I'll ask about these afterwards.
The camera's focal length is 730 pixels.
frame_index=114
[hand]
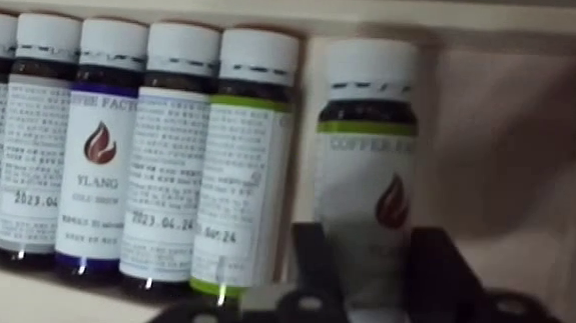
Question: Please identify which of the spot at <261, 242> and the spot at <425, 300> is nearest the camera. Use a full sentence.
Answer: Between the spot at <261, 242> and the spot at <425, 300>, the one more in the foreground is the spot at <425, 300>.

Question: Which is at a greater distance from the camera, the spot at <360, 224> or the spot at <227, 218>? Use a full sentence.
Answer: Of the spot at <360, 224> and the spot at <227, 218>, the camera is farther from the spot at <227, 218>.

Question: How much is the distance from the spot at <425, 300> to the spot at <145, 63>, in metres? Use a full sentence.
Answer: The vector from the spot at <425, 300> to the spot at <145, 63> has a length of 0.112 meters.

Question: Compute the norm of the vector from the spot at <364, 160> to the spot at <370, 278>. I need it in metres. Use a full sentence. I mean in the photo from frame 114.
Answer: Between the spot at <364, 160> and the spot at <370, 278>, the distance is 0.026 meters.

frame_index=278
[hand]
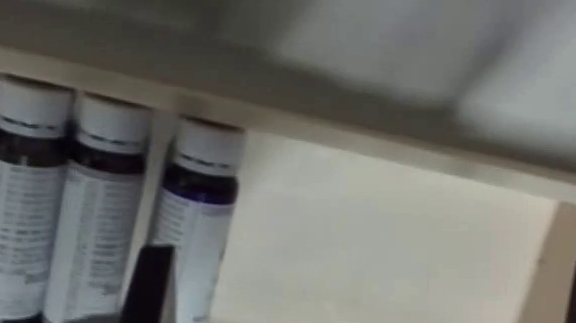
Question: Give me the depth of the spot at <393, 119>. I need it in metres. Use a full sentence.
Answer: The depth at the spot at <393, 119> is 0.247 meters.

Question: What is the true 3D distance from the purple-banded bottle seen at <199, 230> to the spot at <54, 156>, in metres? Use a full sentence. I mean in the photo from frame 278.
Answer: The distance of the purple-banded bottle seen at <199, 230> from the spot at <54, 156> is about 0.049 meters.

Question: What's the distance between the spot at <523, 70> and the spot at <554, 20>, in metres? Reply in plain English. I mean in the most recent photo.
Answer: Straight-line distance, the spot at <523, 70> to the spot at <554, 20>: 0.018 meters.

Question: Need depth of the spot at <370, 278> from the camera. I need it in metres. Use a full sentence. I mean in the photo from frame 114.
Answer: Along the camera's viewing axis, the spot at <370, 278> is 0.164 meters out.

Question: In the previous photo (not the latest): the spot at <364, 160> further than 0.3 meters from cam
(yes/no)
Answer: No.

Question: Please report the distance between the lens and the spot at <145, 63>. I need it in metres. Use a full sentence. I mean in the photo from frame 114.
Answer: The depth at the spot at <145, 63> is 0.219 meters.

